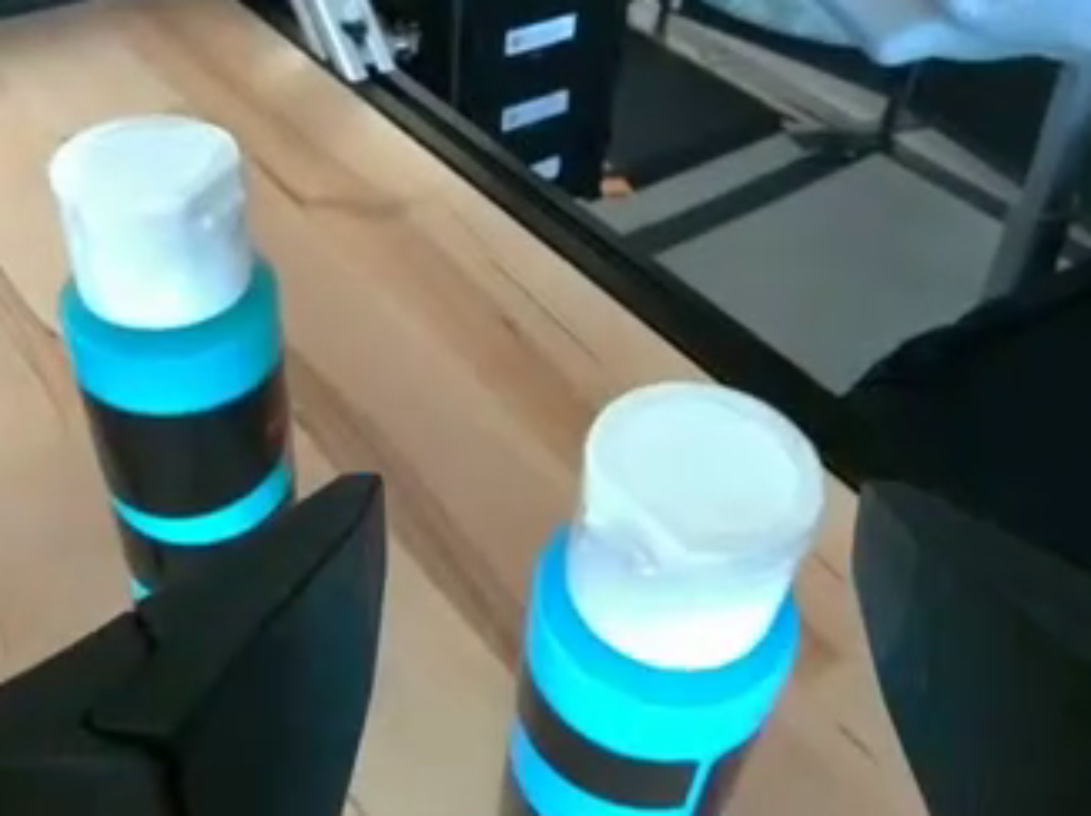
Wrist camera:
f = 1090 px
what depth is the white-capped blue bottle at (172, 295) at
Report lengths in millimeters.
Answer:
159mm
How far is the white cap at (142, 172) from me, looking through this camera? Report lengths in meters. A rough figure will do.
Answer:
0.15m
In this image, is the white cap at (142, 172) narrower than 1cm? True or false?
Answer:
false
